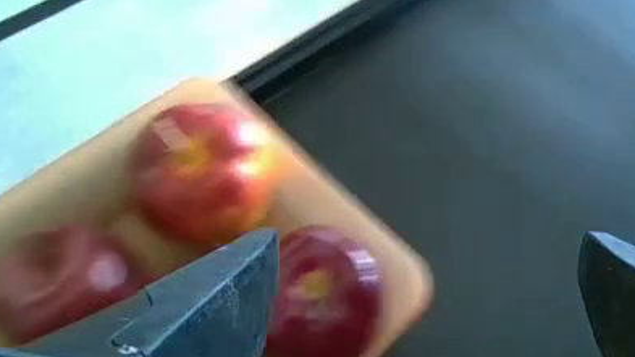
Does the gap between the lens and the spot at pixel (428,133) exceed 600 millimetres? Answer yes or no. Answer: No
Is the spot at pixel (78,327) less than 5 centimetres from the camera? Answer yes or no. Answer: No
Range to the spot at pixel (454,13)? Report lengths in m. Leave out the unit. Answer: 0.431
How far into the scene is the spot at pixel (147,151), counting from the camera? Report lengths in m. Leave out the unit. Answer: 0.272
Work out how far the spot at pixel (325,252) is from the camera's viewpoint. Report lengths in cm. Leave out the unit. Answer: 24.7
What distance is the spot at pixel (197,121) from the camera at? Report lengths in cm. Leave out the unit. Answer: 27.8
